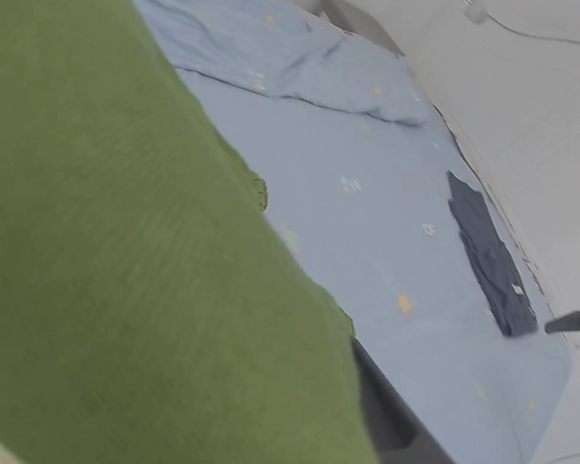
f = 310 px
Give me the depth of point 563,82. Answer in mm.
731 mm
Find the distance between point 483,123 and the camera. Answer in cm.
101.0 cm
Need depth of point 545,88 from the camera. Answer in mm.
789 mm
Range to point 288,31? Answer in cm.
65.1 cm
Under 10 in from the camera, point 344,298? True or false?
false
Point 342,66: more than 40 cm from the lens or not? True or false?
true
